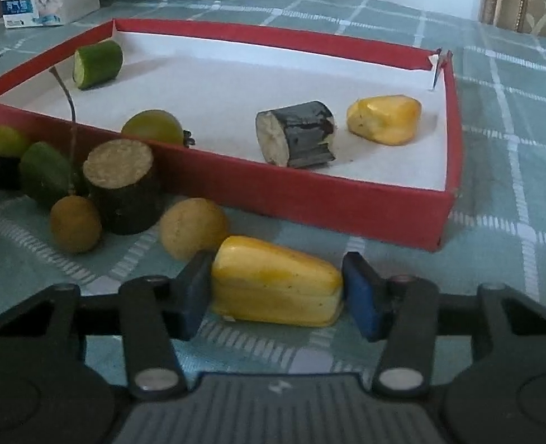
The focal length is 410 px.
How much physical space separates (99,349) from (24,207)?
0.11 meters

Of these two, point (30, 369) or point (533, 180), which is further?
point (533, 180)

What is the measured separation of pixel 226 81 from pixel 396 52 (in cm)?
14.1

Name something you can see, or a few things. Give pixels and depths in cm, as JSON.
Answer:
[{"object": "red tray", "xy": [347, 207], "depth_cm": 18.3}]

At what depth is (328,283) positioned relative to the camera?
0.13 meters

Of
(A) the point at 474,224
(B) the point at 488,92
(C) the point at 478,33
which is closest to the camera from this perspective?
(A) the point at 474,224

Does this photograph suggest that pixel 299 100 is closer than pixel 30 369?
No

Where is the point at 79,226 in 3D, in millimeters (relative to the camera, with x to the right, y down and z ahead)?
(-85, 4, 171)

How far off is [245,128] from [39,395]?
231 millimetres

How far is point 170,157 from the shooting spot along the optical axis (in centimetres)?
19.2

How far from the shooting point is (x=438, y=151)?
0.24 m

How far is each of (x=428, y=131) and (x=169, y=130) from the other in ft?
0.56

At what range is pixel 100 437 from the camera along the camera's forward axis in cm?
4.7

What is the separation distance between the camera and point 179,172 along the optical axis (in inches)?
7.79

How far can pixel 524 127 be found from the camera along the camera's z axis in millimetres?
283

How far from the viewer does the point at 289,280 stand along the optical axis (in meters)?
0.13

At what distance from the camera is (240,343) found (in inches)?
5.72

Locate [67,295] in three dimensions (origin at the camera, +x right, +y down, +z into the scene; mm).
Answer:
(-46, 18, 85)
